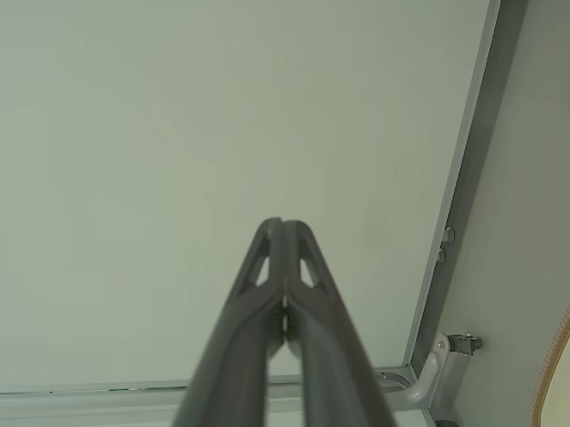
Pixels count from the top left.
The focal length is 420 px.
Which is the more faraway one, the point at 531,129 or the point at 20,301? point at 20,301
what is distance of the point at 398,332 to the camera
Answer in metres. 1.022
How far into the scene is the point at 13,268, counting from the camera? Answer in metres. 0.842
